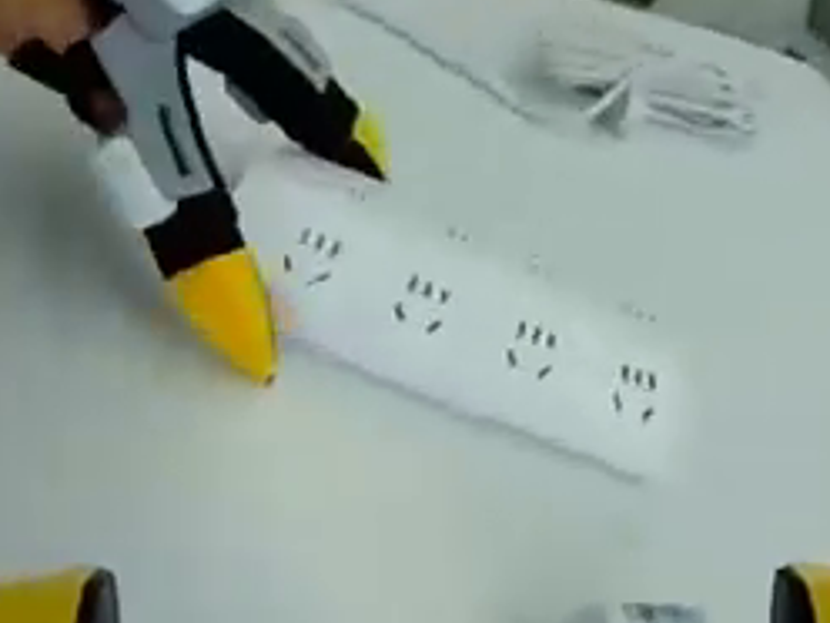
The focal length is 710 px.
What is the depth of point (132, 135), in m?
0.214
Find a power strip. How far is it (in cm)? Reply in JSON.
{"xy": [373, 289], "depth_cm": 26.7}
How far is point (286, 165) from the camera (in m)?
0.302
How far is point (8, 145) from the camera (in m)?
0.295
